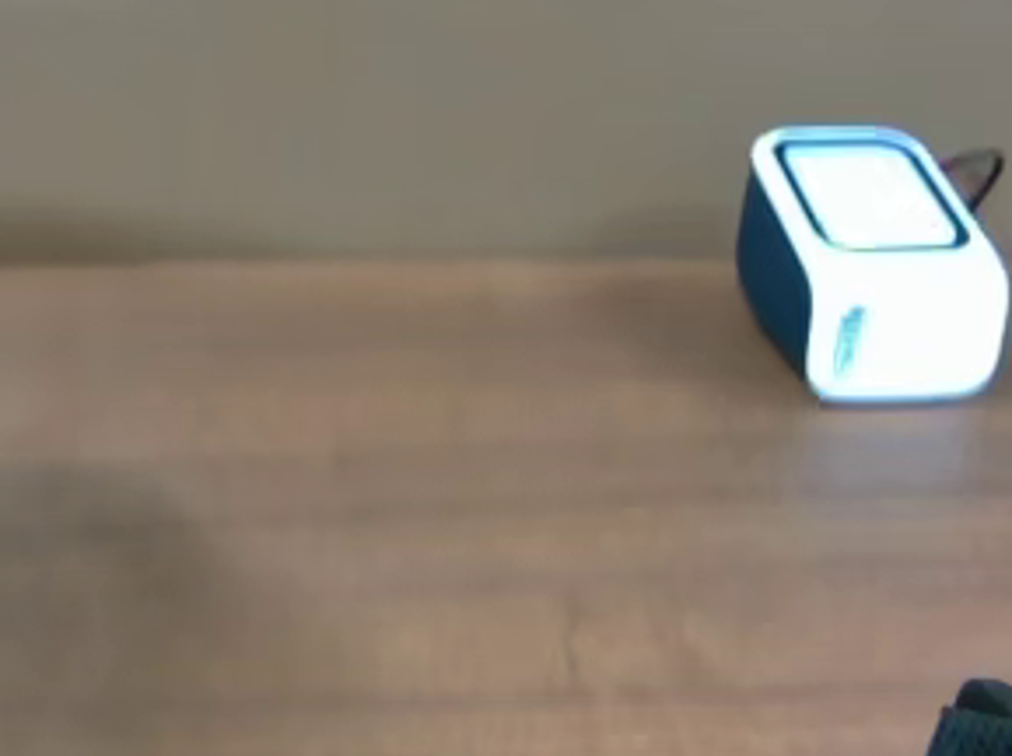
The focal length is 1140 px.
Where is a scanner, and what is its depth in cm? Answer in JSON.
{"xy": [870, 264], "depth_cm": 48.4}
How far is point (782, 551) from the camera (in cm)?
41.0
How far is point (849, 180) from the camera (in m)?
0.53
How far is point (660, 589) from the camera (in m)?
0.39
